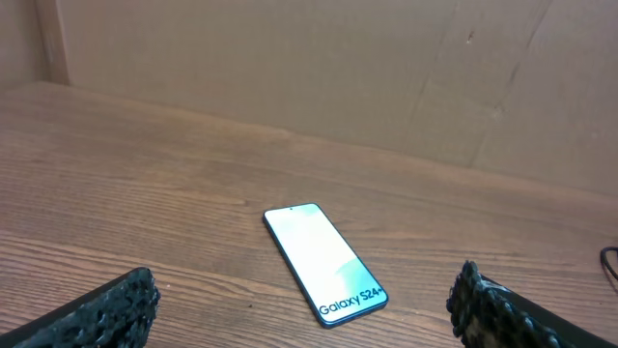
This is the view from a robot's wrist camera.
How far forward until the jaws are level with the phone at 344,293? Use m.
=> 0.143 m
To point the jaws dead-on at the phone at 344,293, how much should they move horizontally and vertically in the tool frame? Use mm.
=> right by 32 mm, then down by 156 mm
